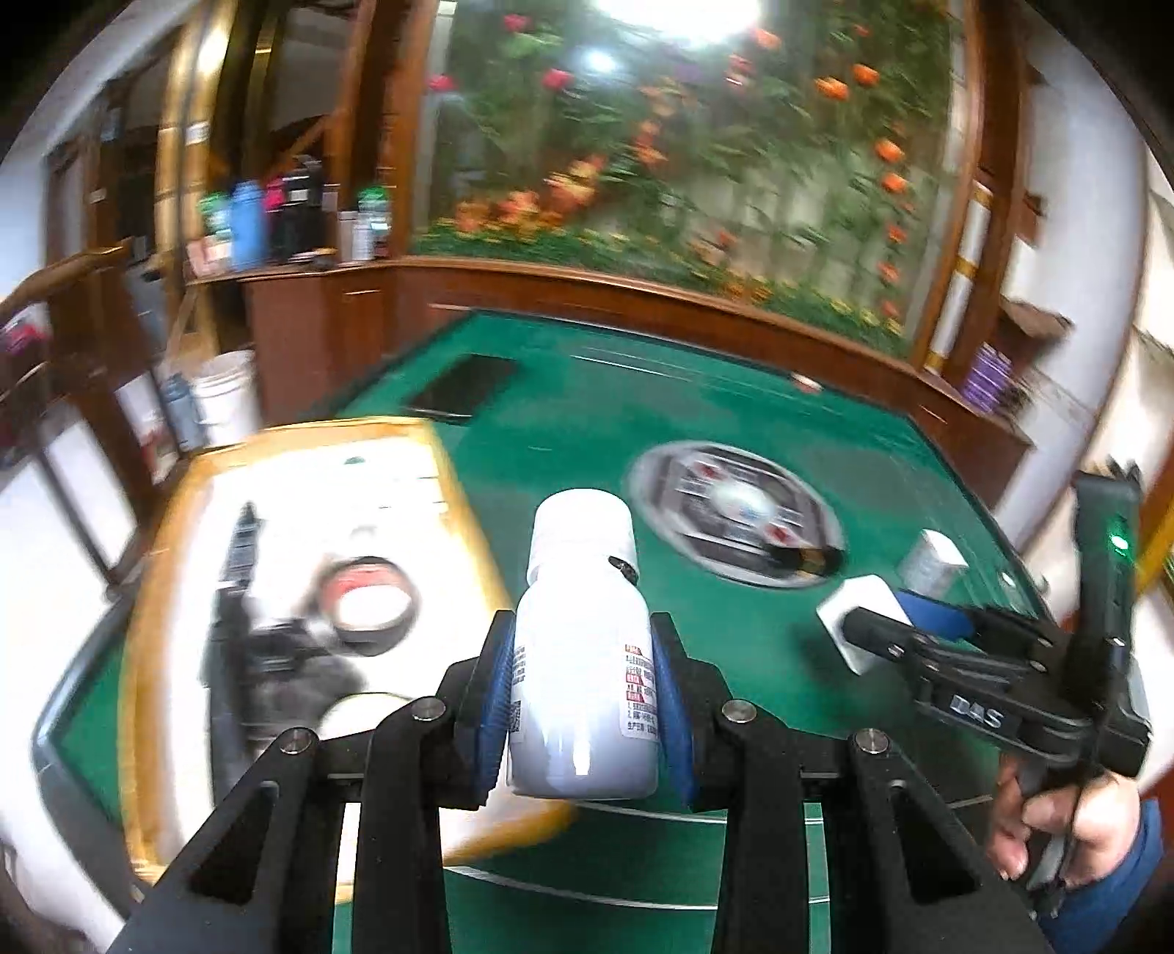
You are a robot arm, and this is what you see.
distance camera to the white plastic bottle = 0.08 m.
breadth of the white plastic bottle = 0.03 m.
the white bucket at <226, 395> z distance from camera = 1.35 m.
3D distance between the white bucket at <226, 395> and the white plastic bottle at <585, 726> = 1.96 m.
